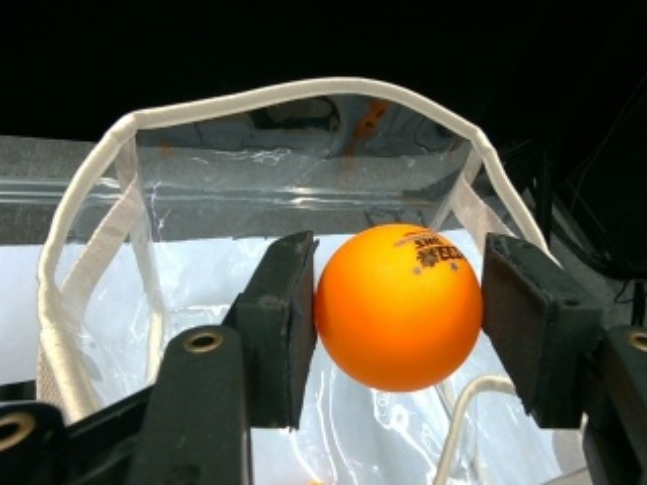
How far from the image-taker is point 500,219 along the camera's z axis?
11.23 inches

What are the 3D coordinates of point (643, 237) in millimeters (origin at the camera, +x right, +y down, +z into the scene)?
(1033, -17, 1321)

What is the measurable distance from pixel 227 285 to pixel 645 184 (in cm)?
136.0

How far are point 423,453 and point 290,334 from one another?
12.92 inches

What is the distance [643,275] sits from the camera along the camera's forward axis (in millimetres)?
1404

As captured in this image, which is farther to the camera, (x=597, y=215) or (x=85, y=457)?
(x=597, y=215)

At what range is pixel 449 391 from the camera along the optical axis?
1.257 ft

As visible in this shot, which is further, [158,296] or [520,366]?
[158,296]

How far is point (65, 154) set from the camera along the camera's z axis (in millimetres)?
1348

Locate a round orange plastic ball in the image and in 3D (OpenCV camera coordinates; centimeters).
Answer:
[397,308], at (1.3, 1.1, 7.6)

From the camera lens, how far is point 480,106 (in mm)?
1397

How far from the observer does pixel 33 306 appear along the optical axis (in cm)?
36.8

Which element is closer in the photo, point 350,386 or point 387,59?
point 350,386

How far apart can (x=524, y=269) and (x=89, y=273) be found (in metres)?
0.21

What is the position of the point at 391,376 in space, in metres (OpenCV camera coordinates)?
(0.013, 0.025, 0.081)

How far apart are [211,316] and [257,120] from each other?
18.4cm

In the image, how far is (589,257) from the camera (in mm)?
1438

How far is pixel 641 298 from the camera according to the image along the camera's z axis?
1377 mm
